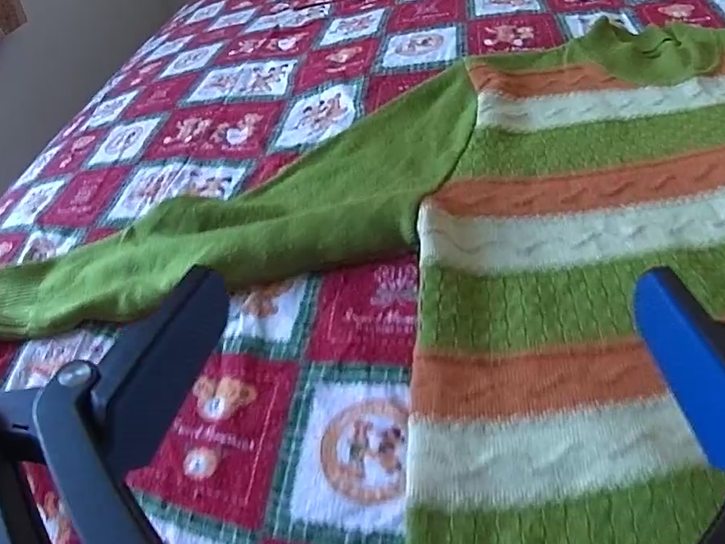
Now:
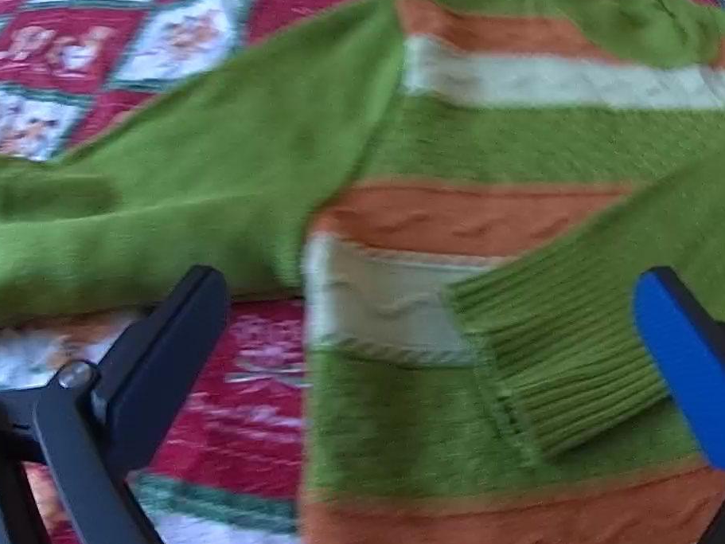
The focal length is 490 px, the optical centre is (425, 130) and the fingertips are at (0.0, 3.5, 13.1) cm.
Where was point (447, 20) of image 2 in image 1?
[504, 78]
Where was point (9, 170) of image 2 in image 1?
[202, 206]
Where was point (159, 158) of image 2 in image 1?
[315, 187]
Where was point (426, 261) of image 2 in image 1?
[493, 220]
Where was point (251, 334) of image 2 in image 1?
[387, 275]
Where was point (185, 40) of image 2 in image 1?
[321, 116]
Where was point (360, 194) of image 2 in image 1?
[450, 187]
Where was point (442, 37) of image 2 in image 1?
[501, 90]
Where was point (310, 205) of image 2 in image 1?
[418, 196]
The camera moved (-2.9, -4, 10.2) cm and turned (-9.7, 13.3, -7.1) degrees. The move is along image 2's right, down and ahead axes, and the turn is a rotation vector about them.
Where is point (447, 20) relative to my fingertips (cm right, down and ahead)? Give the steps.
Same point in image 1: (504, 78)
Lens distortion: small
With the camera's turn undone = (504, 78) rotated by (9.7, -13.3, 7.1) degrees = (401, -4)
Shift in x = 401 - 447 = -46 px
Pixels from centre = 401 - 425 = -24 px
Depth = (focal length × move right - pixels from centre × move ahead) / shift = (490 × (-2.9) - (-24) × 10.2) / (-46) = (-1421 - (-244.8)) / (-46) = -1176.2 / (-46) = 25.6 cm
Right of the camera = (x - centre x) × depth / focal length = (447 - 425) × 25.6 / 490 = 1.1 cm
Down from the camera = (y - centre y) × depth / focal length = (20 - 130) × 25.6 / 490 = -5.7 cm
Offset = (right, down, depth) - fingertips = (1.1, -5.7, 25.6) - (0.0, 3.5, 13.1) = (1.1, -9.2, 12.5) cm
If I closed now, would that point be between the fingertips? no
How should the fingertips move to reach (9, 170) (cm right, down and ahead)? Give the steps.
Same point in image 1: (202, 206)
Lens distortion: too large to triangulate
Estimated depth ≈ 16.0 cm
Right of the camera ≈ -18.7 cm
Down from the camera ≈ 1.8 cm
Offset = (right, down, depth) - fingertips = (-18.7, 1.8, 16.0) - (0.0, 3.5, 13.1) = (-18.7, -1.7, 2.9) cm
If I closed now, would that point be between the fingertips? no
